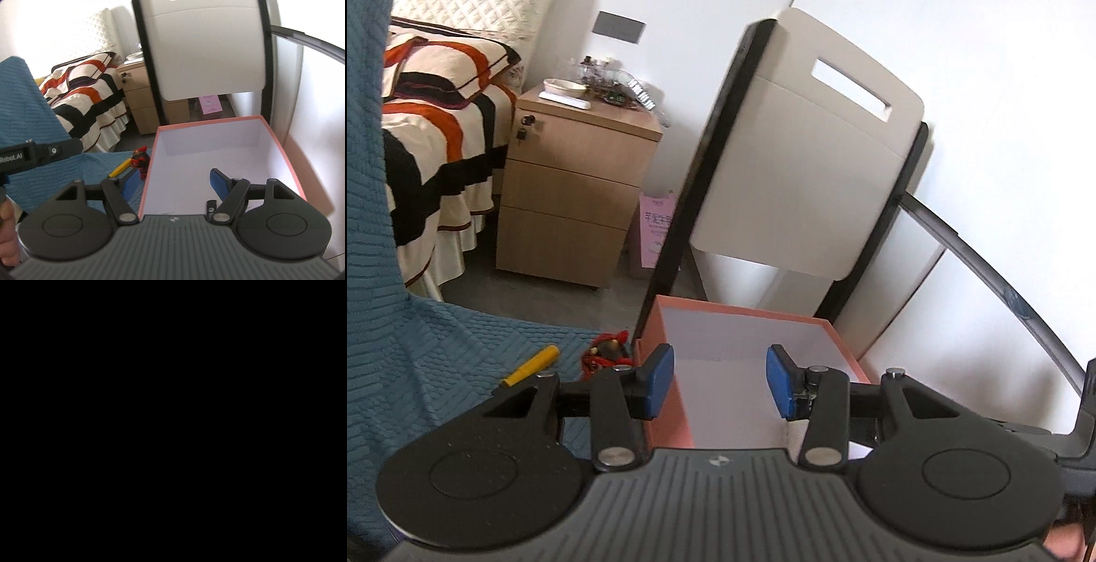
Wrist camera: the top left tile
The camera is separated from the salmon-rimmed box at (280, 146) by 31.1 centimeters.
Seen from the camera, of the small figurine at (141, 160) and the black lighter at (210, 207) the further one is the small figurine.
The z-distance from the camera to pixel (94, 60) is 96.3 centimeters.
A straight line from the screwdriver at (119, 168) to the small figurine at (141, 160) would be 12.8 centimeters long.
